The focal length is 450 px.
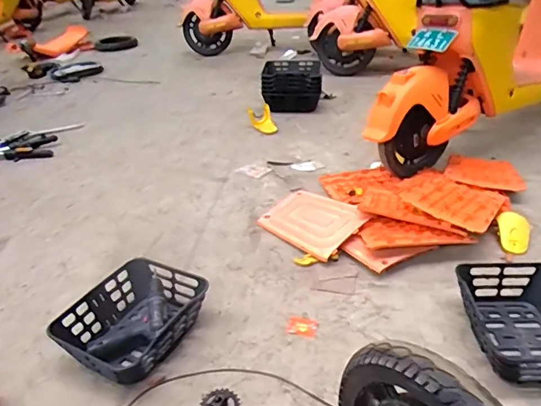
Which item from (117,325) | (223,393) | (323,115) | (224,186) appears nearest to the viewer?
(223,393)

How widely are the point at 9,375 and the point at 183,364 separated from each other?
17.06 inches

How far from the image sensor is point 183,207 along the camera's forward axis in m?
1.69

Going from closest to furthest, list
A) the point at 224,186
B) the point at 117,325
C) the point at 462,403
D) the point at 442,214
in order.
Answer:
the point at 462,403, the point at 117,325, the point at 442,214, the point at 224,186

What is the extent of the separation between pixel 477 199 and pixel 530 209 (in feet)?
0.69

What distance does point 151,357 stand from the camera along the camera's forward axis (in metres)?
1.01

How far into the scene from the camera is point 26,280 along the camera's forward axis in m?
1.39

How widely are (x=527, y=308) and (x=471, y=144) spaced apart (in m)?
1.09

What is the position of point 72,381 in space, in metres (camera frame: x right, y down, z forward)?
(-0.456, 0.412, 1.037)

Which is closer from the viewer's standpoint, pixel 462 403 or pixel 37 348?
pixel 462 403

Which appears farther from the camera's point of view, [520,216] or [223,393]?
[520,216]

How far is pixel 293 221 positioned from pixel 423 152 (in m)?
0.65

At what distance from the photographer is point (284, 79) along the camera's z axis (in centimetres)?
236.0

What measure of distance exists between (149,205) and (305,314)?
0.80 meters

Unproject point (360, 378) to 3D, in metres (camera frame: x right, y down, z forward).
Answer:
(0.140, 0.274, 0.698)

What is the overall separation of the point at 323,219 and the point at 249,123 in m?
0.99

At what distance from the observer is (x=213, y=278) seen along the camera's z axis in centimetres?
132.4

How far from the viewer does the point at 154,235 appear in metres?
1.57

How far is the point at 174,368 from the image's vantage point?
41.70 inches

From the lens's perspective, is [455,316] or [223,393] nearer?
[223,393]

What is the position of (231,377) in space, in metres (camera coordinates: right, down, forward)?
(-0.088, 0.399, 1.021)

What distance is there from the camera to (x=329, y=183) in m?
1.73

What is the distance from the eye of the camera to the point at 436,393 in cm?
54.7
